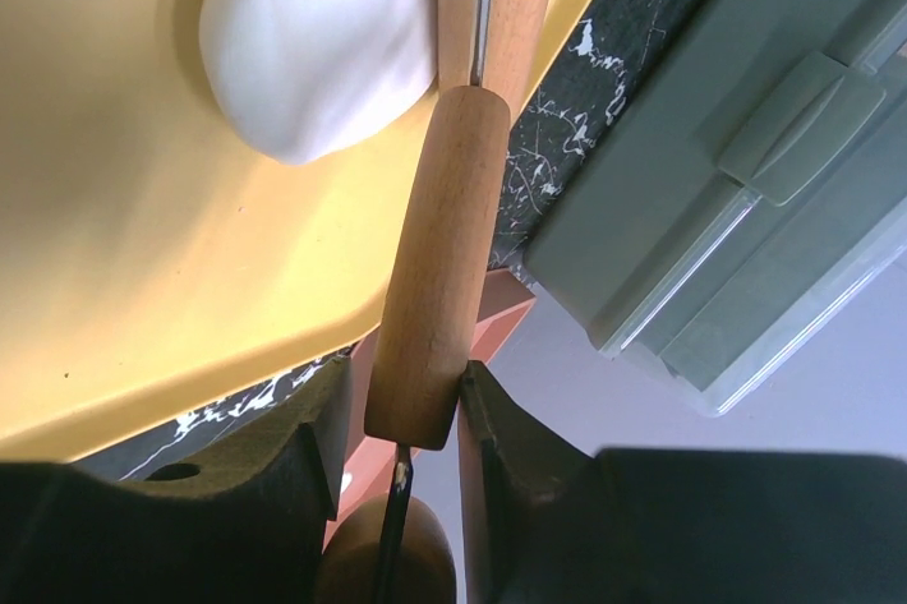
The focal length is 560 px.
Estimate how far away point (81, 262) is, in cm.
13.4
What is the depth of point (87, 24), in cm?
9.9
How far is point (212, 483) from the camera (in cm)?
6.5
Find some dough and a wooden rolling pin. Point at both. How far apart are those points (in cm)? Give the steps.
Dough: at (318, 55), depth ≈ 14.2 cm
Wooden rolling pin: at (438, 272), depth ≈ 13.2 cm
Difference across the image ≈ 6.4 cm
Depth difference = 14.2 - 13.2 = 1.0 cm
Total distance = sqrt(difference across the image^2 + depth difference^2) = sqrt(6.4^2 + 1.0^2) = 6.5 cm
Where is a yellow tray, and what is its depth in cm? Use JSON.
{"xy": [129, 268], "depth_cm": 14.8}
